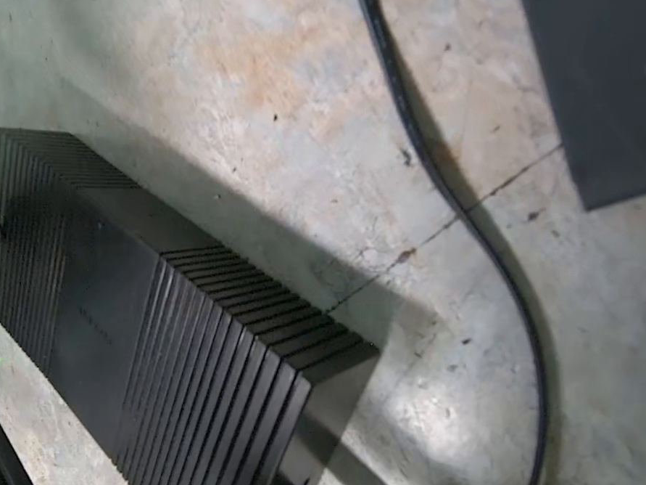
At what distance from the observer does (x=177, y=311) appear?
0.111 m

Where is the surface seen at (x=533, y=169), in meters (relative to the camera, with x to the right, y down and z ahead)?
(0.036, -0.012, 0.099)

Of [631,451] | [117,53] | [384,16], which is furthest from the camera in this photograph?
[117,53]

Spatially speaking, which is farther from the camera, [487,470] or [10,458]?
[10,458]

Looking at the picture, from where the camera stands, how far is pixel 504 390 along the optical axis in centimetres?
10.2

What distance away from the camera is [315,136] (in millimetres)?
122

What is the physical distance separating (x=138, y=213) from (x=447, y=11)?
0.086 meters

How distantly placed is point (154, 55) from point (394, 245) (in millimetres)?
94

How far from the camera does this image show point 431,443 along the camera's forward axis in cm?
10.9

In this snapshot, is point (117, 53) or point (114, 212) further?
point (117, 53)

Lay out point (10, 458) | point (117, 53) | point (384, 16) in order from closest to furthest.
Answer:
1. point (384, 16)
2. point (117, 53)
3. point (10, 458)

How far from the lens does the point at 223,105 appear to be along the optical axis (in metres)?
0.136

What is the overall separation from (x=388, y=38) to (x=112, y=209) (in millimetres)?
78

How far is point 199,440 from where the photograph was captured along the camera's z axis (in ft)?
0.356

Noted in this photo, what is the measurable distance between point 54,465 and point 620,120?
23.4cm

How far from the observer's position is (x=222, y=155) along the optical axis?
0.137 metres

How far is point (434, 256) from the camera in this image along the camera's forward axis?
0.108 metres

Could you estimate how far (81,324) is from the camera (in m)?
0.133

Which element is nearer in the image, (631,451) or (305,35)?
(631,451)

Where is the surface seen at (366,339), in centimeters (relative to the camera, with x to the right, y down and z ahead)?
(0.9, 2.1, 11.6)

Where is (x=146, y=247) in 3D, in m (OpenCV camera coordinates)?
(-0.044, 0.001, 0.116)
